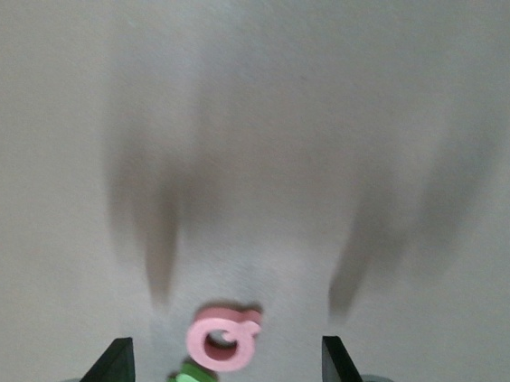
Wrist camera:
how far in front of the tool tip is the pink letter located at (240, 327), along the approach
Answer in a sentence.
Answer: To be level with the pink letter located at (240, 327), the gripper must still advance 0.006 meters.
